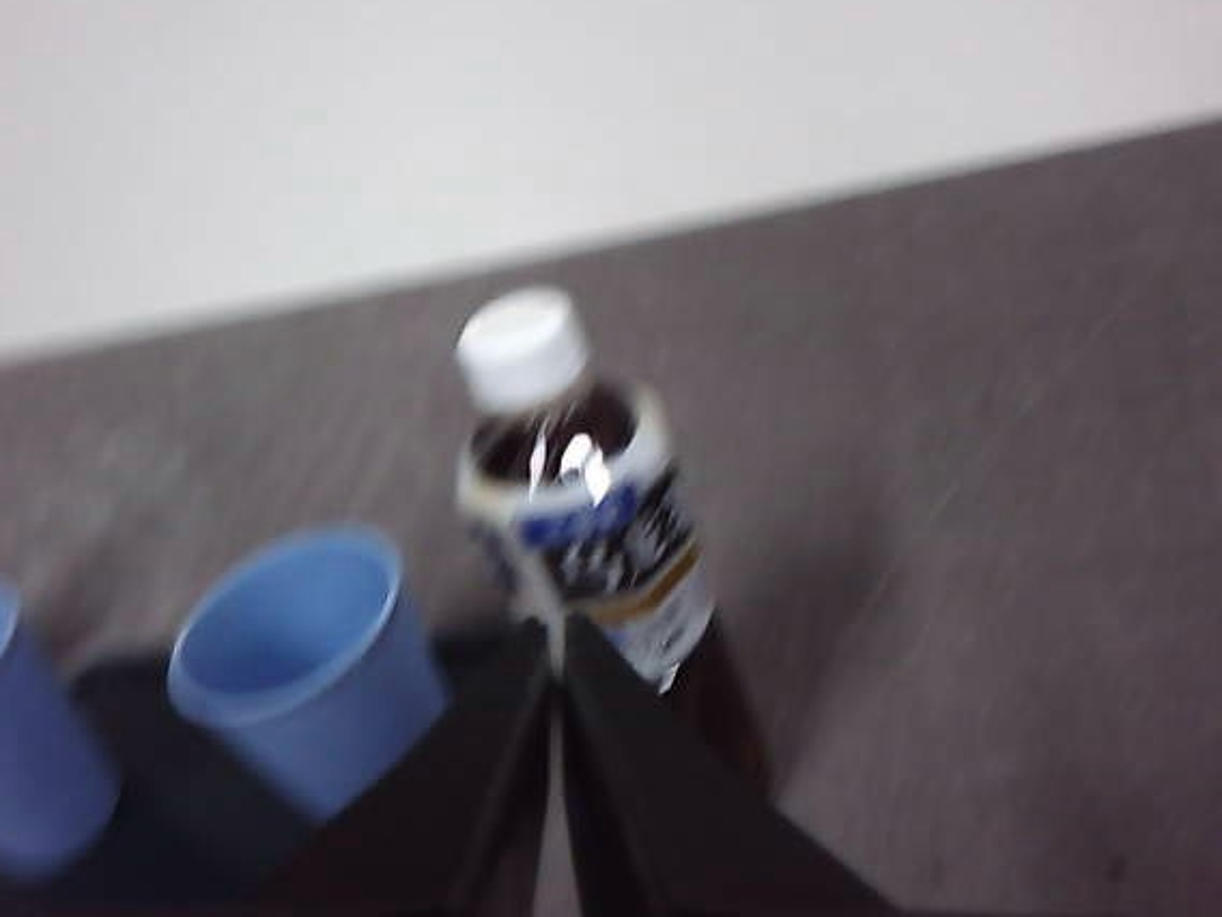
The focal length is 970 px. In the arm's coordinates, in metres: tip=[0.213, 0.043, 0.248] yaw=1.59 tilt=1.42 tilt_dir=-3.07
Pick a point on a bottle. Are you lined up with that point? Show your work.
Bottle: at (569, 498)
Spot straight below the gripper: below the picture
Error right in the picture ≈ -0.013 m
Error up in the picture ≈ 0.110 m
Picture right, in the arm's axes = (cos(yaw), sin(yaw)) = (cos(1.59), sin(1.59)) = (-0.019, 1.000)
Picture up, in the arm's axes = (-sin(yaw), cos(yaw)) = (-1.000, -0.019)
Move = error right × picture right + error up × picture up = -0.013 × (-0.019, 1.000) + 0.110 × (-1.000, -0.019) = (-0.110, -0.015) m
New position = tip + move = (0.213, 0.043) + (-0.110, -0.015) = (0.103, 0.028) m
Distance to move = √((-0.110)² + (-0.015)²) = 0.111 m
Lined up (within 0.02 m)? 0.111 ≥ 0.02, so no
